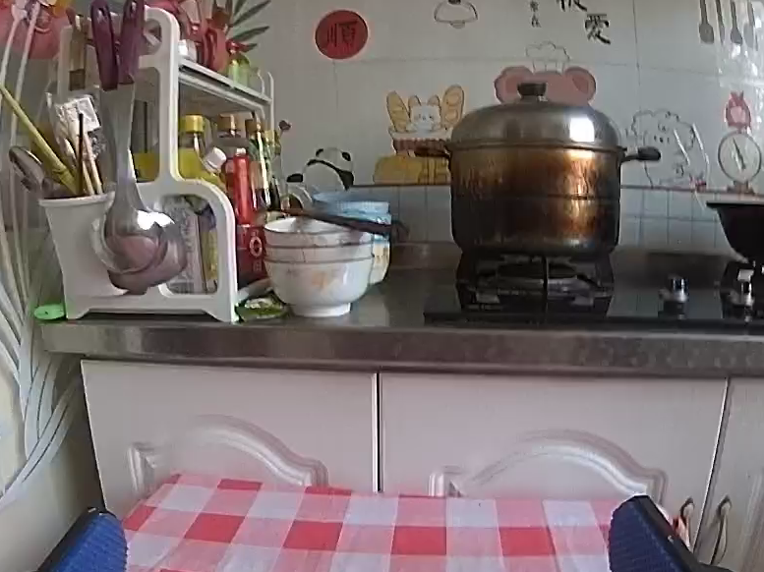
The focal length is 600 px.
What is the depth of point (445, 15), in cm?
103.2
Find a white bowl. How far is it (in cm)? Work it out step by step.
Position in the image: (317, 289)
Edge pixels: (272, 285), (369, 282)
Size in pixels = √((369 − 272)² + (285 − 282)²) = 97 px
Actual size ≈ 11.2 cm
Distance from the camera = focal length × actual size / size in pixels = 600 × 11.2 / 97 = 69.3 cm
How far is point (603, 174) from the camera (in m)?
0.744
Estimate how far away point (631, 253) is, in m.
1.064
